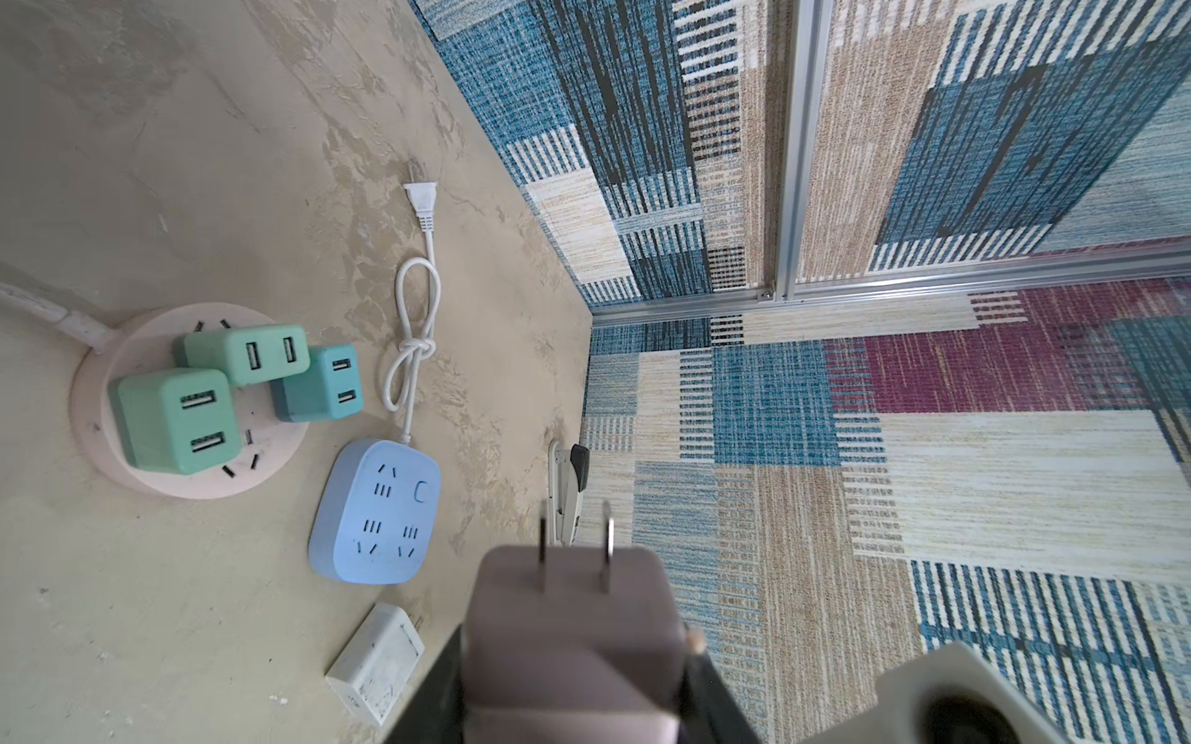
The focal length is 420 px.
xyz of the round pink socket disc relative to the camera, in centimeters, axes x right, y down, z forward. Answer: (-21.9, 2.3, 18.9)
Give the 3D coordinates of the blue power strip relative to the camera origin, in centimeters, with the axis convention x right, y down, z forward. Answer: (-15.0, 11.1, 31.7)
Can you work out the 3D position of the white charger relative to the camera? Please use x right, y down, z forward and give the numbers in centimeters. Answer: (-14.6, 21.4, 31.3)
